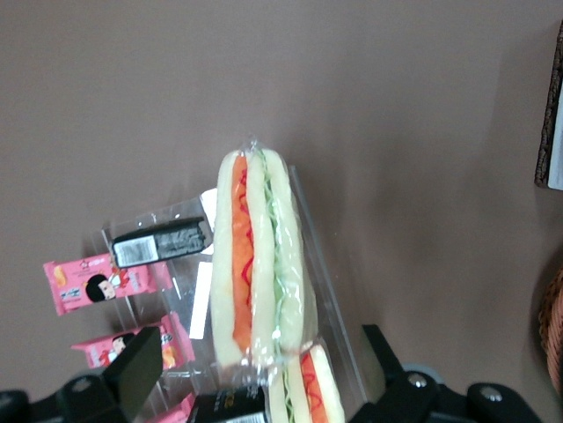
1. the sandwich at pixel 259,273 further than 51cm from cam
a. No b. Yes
a.
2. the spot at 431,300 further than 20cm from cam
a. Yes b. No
a.
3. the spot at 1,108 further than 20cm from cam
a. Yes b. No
a.
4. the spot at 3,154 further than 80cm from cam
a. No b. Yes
a.
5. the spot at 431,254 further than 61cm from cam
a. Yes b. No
b.
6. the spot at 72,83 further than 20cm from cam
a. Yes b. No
a.
